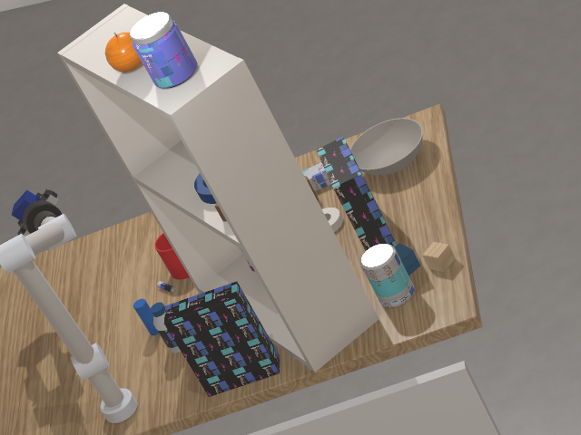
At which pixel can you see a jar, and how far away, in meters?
(162, 50), 3.316 meters

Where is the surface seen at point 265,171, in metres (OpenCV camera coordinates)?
(-0.045, -0.083, 3.439)

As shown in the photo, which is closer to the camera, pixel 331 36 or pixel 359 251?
pixel 359 251

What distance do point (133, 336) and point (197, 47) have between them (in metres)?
0.797

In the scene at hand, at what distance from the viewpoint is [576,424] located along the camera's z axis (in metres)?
4.463

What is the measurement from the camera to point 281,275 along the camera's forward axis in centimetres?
353.2

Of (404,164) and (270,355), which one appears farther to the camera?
(404,164)

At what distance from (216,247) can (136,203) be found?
6.823 ft

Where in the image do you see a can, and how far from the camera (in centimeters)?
(387, 275), 364.9 centimeters

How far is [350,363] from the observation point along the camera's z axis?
143.18 inches

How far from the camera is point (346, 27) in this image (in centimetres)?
634.3

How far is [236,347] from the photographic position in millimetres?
3648

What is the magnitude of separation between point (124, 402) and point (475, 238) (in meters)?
1.666

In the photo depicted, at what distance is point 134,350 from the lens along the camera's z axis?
3947mm

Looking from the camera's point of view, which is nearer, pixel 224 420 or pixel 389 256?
pixel 389 256

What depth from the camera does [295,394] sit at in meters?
4.974

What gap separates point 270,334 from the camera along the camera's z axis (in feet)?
12.356

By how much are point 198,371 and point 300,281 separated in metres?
0.294

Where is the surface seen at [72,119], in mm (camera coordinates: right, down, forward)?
(-767, -346, 6640)
